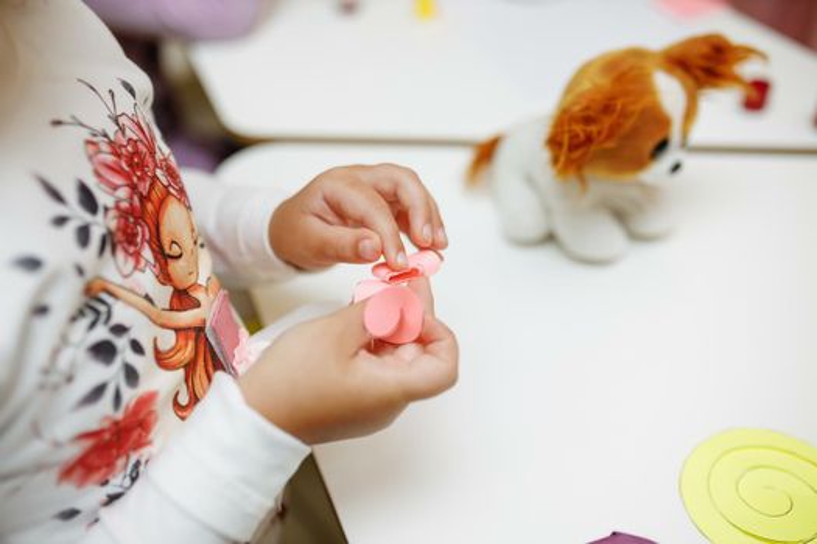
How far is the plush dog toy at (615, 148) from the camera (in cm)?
54.6
